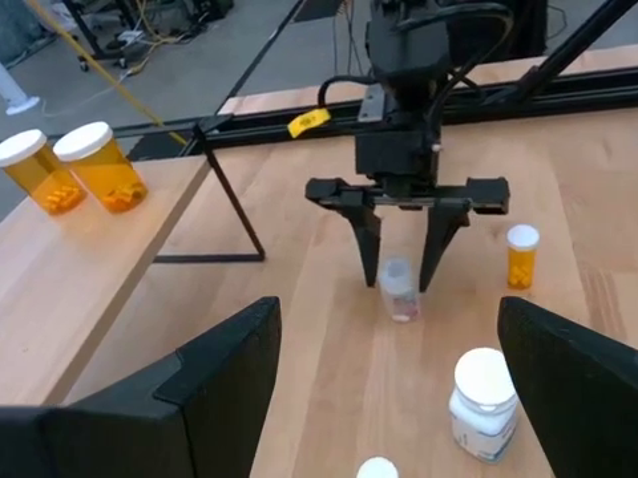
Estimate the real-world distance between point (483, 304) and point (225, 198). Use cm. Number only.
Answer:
38.7
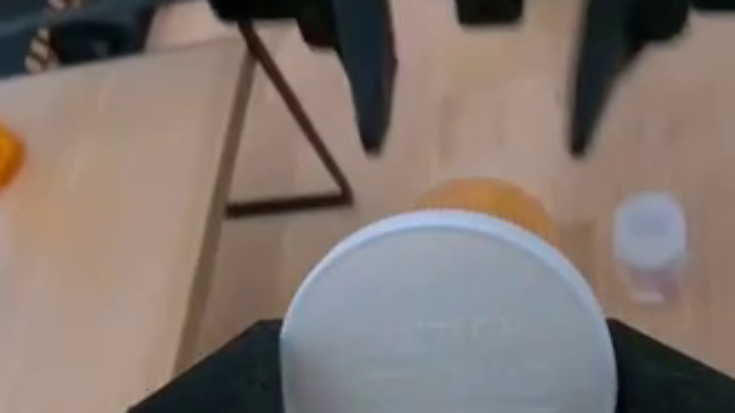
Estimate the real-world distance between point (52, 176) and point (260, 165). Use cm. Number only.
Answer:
17.8
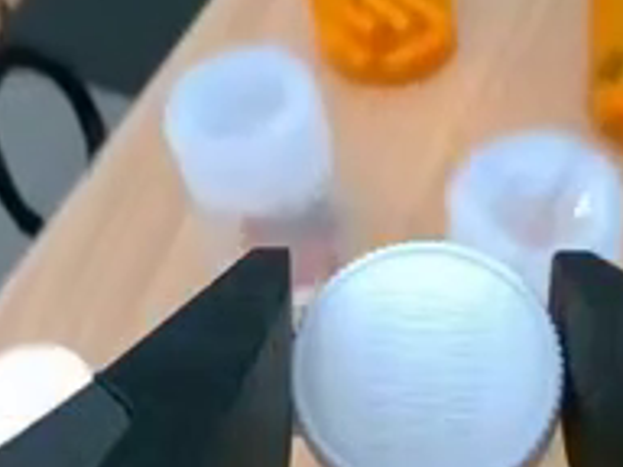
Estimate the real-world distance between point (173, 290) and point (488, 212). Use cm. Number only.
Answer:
9.7
